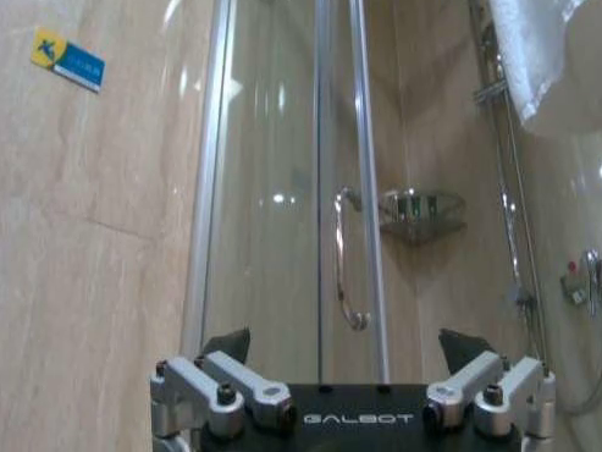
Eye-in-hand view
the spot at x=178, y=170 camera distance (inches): 36
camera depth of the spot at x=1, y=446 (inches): 24
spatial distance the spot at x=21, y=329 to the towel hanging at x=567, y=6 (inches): 32
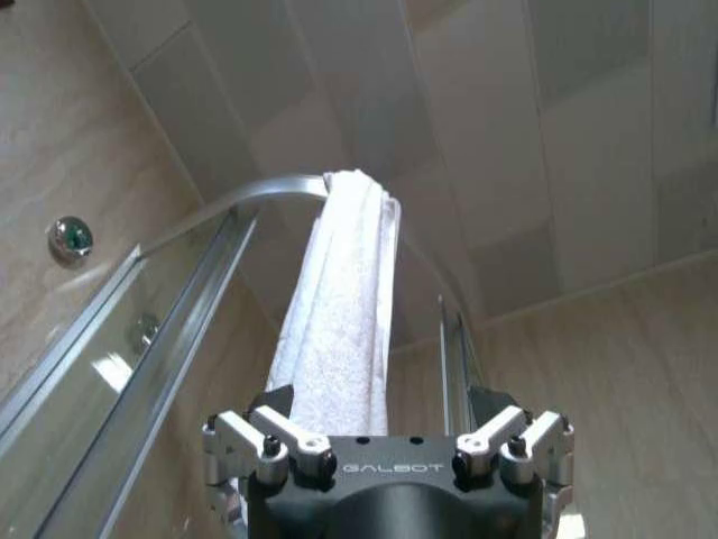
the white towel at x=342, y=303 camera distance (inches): 20
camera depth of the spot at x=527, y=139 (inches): 45
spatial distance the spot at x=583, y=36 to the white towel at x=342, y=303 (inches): 38
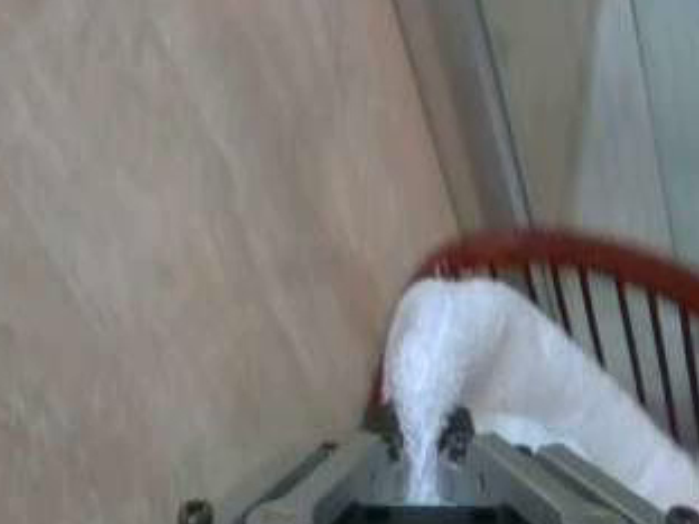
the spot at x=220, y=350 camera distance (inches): 10
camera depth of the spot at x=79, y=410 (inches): 8
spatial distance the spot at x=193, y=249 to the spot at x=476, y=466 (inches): 5
